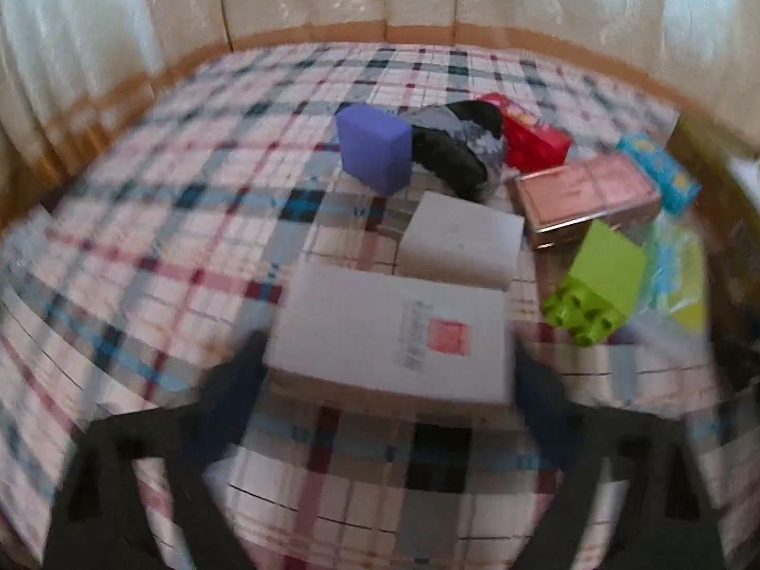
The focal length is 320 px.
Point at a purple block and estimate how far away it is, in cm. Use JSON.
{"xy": [375, 141], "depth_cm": 14.6}
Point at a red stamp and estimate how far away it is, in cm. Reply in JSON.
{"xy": [447, 337], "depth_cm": 9.6}
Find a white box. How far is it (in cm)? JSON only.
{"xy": [349, 328], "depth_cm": 9.7}
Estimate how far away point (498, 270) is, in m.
0.12
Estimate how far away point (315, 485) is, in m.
0.09
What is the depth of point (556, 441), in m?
0.06
